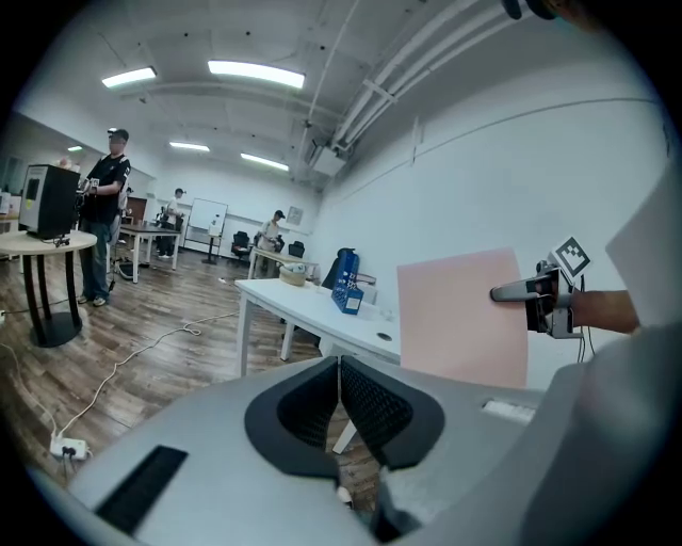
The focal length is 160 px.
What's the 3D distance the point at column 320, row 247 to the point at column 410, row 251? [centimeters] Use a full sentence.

A string stretched from the point at column 320, row 247 to the point at column 410, row 251 would measure 297.8 centimeters.

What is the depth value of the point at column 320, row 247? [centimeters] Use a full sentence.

The z-distance from the camera to the point at column 320, row 247 is 395.7 centimeters.

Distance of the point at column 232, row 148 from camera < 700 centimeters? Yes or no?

yes

